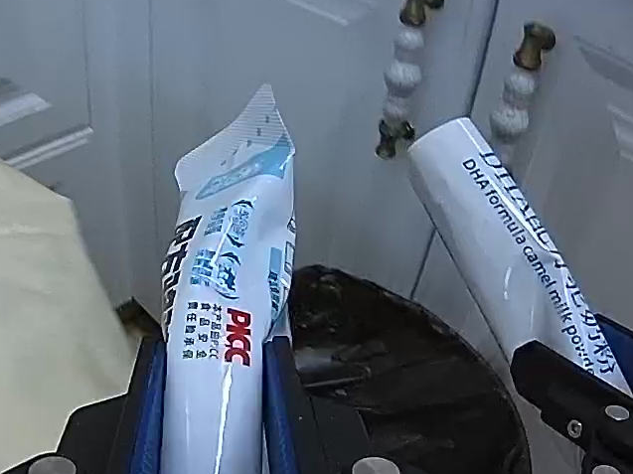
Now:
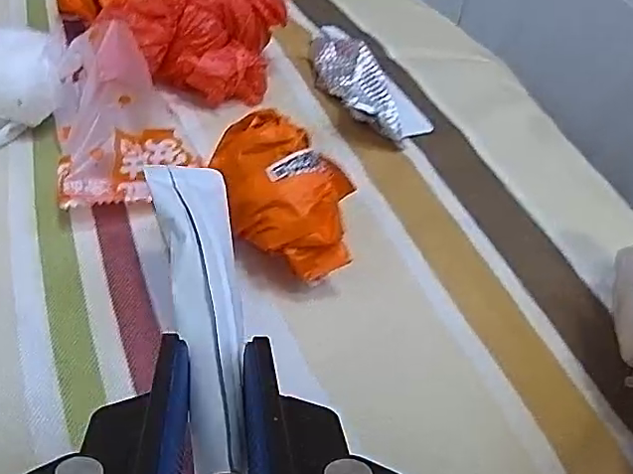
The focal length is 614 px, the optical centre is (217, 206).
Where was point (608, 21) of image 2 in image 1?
[302, 43]
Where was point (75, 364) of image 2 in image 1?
out of view
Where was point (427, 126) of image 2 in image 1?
out of view
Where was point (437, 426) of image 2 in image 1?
out of view
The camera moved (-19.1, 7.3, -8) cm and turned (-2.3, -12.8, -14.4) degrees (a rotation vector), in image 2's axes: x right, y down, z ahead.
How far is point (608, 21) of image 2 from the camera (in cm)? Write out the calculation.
In image 1: (302, 43)
Lens distortion: too large to triangulate
Depth: about 48.7 cm
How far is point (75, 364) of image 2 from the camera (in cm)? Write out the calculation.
In image 1: out of view, so can't triangulate
Depth: about 16.5 cm
